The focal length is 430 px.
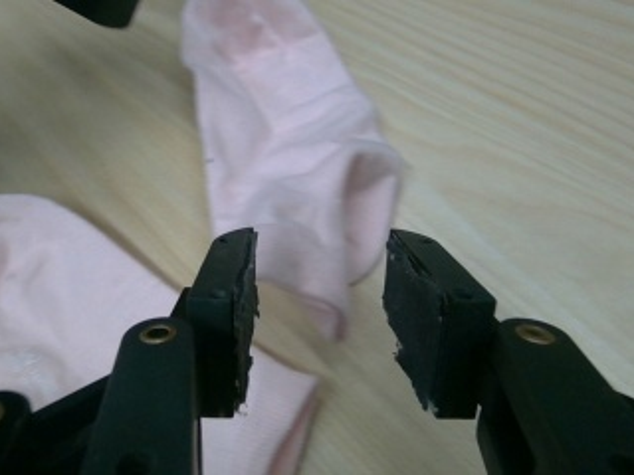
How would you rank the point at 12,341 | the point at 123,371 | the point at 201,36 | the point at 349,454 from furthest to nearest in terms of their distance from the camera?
the point at 201,36 > the point at 12,341 > the point at 349,454 > the point at 123,371

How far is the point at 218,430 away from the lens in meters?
0.143

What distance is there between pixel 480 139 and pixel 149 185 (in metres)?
0.146

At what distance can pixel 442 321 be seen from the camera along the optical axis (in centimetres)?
6.7

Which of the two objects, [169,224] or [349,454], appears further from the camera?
[169,224]

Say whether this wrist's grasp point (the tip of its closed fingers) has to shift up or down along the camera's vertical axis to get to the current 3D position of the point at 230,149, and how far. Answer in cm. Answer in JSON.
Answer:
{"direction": "up", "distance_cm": 4.6}

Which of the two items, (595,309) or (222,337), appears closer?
(222,337)

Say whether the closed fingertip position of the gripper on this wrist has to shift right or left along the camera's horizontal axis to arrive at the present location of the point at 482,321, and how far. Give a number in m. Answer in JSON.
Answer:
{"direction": "right", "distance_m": 0.025}

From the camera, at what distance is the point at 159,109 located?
0.696ft

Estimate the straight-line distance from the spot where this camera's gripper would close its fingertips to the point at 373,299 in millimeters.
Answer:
54

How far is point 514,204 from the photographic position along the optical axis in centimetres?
16.9

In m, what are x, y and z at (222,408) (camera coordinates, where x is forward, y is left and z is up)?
(0.071, 0.016, -0.029)

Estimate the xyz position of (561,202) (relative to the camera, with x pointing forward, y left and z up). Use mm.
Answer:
(167, -91, 13)

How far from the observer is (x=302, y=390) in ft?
0.466

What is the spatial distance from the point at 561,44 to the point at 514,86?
32 millimetres

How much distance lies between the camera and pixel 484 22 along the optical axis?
20.9 centimetres

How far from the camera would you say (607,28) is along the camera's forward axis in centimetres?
19.9

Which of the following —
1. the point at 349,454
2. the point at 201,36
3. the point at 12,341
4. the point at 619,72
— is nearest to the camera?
the point at 349,454

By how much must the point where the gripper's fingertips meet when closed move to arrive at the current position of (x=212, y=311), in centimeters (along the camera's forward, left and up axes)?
(-4.4, 1.7, -0.6)

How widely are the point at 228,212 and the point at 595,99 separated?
0.157m

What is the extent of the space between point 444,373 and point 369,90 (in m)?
0.160

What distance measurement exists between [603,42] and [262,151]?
0.156 metres

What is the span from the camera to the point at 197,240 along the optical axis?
0.178 m

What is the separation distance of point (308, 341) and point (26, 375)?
108 mm

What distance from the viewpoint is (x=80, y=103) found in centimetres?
22.2

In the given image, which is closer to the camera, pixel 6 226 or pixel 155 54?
pixel 6 226

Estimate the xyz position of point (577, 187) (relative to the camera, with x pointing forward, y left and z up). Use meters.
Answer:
(0.169, -0.098, 0.019)
